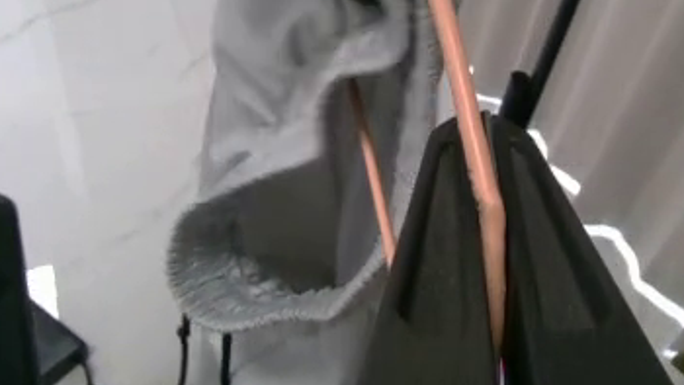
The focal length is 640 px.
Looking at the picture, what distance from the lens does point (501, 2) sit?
174.5cm

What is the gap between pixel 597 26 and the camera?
1.471 metres

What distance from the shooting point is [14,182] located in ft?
4.941

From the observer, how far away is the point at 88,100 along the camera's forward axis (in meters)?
1.724

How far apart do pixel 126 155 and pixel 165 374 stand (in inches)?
23.33

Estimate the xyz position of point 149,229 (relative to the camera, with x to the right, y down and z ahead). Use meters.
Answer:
(-0.422, 0.079, 1.477)

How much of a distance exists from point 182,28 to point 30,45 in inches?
16.49

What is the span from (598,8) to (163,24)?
130.3 centimetres

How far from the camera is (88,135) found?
163.8cm

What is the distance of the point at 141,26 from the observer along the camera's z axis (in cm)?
197.9

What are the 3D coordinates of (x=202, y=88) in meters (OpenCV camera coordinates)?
(-0.385, -0.293, 1.813)

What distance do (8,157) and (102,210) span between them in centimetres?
27.1

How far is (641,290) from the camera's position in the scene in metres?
1.503

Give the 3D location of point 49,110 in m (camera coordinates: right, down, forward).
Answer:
(-0.730, -0.211, 1.679)

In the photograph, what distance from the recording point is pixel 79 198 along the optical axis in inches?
59.32

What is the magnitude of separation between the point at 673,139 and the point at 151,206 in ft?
3.992

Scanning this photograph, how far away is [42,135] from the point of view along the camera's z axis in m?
1.612
